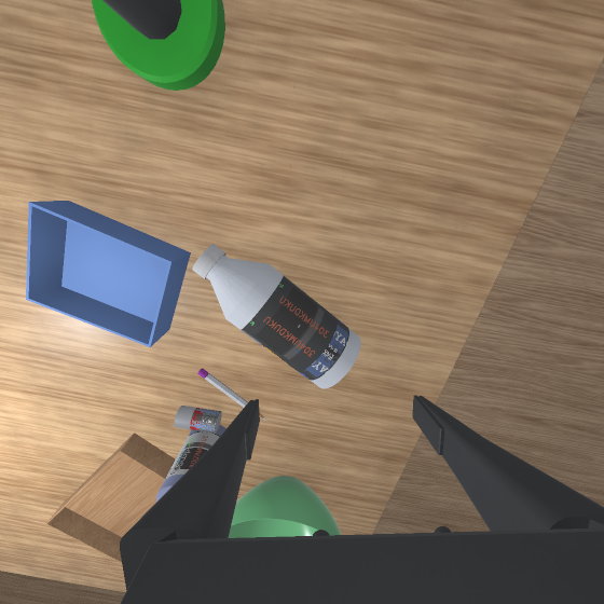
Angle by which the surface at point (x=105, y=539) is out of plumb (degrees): 0°
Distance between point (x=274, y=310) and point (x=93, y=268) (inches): 8.2 inches
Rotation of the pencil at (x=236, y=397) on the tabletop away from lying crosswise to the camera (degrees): 44°
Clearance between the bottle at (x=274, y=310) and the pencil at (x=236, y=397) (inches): 3.9 inches
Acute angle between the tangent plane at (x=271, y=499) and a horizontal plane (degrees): 70°
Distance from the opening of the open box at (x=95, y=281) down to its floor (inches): 1.4 inches
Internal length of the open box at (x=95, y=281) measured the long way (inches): 4.6 inches
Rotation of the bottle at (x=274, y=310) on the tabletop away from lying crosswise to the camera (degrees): 40°
